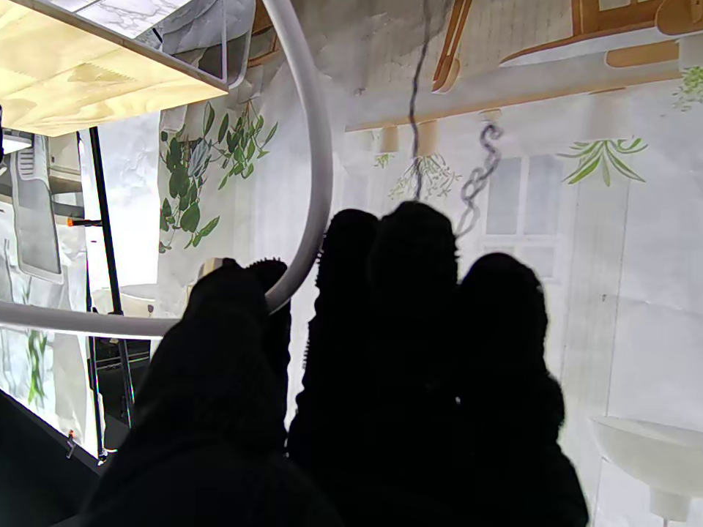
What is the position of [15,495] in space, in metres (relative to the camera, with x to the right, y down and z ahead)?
(-3.356, 2.307, 3.628)

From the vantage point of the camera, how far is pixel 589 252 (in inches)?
18.05

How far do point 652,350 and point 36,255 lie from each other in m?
1.920

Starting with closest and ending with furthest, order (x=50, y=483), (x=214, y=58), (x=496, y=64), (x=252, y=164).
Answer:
(x=496, y=64), (x=252, y=164), (x=214, y=58), (x=50, y=483)

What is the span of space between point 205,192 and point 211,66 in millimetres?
267

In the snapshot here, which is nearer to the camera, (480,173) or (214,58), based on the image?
(480,173)

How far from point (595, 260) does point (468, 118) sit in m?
0.238

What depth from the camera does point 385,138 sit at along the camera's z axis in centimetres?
61.0

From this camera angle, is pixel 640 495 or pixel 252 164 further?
pixel 252 164

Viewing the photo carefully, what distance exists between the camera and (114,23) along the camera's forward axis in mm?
609

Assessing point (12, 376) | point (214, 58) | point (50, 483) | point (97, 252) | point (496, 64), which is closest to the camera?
point (496, 64)

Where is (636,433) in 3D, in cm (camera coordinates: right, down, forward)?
(29.2, 17.6, 42.1)

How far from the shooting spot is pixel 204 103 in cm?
86.5

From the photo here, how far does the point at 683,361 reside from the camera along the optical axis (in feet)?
1.339

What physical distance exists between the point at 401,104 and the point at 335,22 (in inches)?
8.28

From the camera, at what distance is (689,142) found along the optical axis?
1.399ft

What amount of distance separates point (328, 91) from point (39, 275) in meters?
1.503

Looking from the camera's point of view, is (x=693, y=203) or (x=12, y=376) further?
(x=12, y=376)

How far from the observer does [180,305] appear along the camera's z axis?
0.893 m

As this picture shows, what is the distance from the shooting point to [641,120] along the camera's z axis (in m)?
0.449

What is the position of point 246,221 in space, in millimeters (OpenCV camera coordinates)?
(-206, -81, 771)

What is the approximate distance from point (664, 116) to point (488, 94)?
0.620 ft

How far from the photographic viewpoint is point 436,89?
577mm
